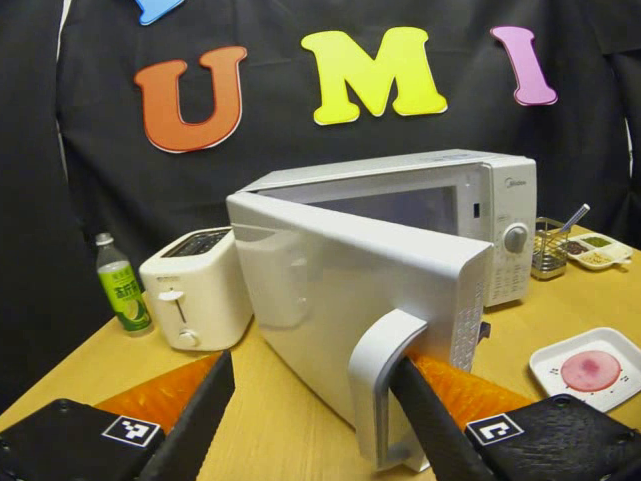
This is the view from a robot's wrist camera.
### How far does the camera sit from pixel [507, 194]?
Estimated at 34.9 cm.

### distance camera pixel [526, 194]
Its depth is about 34.7 cm.

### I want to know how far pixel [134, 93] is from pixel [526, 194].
Roughly 87.3 cm in a straight line.

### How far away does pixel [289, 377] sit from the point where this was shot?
About 36.0 cm.

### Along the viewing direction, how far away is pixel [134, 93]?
About 63.3 cm.

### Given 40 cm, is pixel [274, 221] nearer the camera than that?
yes

